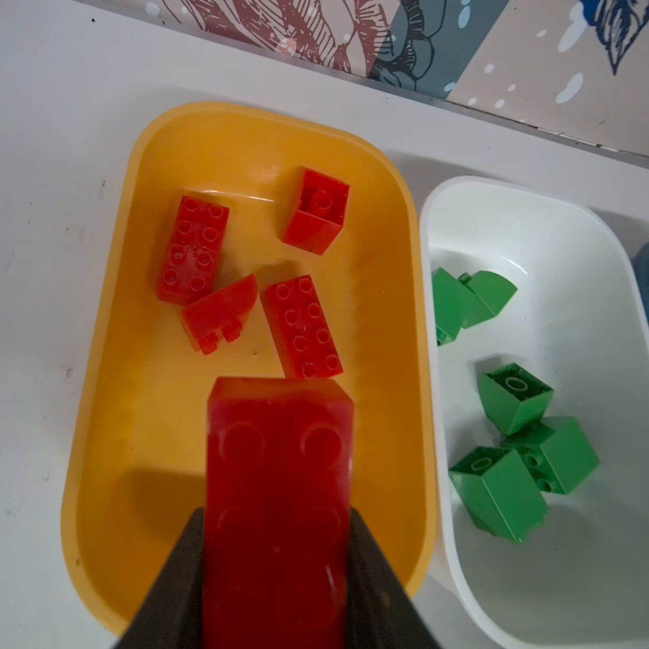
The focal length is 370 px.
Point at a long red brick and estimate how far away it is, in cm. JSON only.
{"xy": [278, 444], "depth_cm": 7.5}
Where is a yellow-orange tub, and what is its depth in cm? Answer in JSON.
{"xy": [143, 426], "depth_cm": 21.1}
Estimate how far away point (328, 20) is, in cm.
32.2
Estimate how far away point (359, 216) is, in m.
0.255
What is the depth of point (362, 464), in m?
0.226
